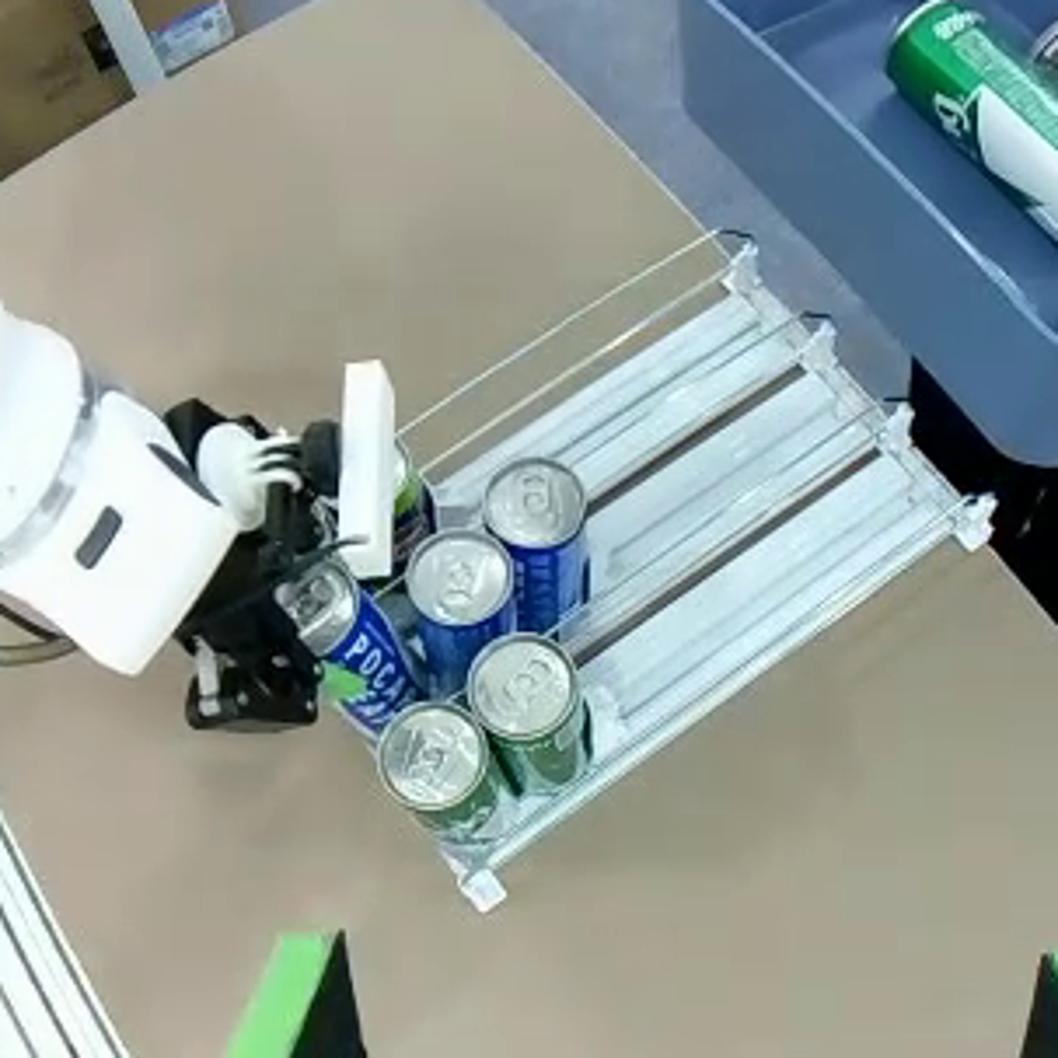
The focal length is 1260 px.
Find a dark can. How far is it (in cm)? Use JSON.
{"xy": [459, 570], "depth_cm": 59.9}
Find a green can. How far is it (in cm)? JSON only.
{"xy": [522, 686], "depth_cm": 57.9}
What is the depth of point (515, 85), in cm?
88.5
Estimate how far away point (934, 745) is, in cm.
71.3
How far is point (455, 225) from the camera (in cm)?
84.0
